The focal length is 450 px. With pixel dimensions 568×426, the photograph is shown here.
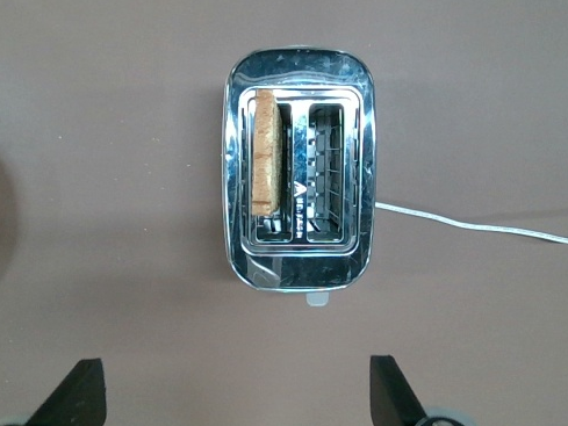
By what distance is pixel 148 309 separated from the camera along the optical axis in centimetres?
64.4

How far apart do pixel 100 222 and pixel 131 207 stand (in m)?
0.050

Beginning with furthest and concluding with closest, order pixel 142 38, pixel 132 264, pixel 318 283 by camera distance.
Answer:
pixel 132 264 > pixel 142 38 > pixel 318 283

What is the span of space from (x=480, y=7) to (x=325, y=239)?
401 millimetres

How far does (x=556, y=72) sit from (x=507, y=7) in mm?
113

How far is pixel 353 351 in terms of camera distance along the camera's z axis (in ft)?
2.184

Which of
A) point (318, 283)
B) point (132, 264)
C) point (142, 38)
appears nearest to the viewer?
point (318, 283)

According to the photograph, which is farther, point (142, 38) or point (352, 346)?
point (352, 346)

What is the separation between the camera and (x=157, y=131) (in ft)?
2.001

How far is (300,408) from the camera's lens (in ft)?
2.212

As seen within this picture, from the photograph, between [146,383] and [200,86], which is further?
[146,383]

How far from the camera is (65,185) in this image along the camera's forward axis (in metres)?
0.615

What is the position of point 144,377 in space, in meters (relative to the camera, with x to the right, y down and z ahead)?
(-0.205, 0.242, 0.657)

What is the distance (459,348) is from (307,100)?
0.454 meters

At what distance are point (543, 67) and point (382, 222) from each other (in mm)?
304

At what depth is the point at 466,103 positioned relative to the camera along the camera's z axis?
0.623 m

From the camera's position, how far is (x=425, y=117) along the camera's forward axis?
0.623 meters

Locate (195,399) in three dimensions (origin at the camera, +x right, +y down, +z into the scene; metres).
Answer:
(-0.131, 0.277, 0.665)

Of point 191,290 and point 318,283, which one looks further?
point 191,290

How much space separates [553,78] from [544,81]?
0.014 metres

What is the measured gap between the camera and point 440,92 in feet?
2.031

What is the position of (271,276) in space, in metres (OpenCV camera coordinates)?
(-0.014, 0.066, 0.470)

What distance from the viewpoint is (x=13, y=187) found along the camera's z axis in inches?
24.15
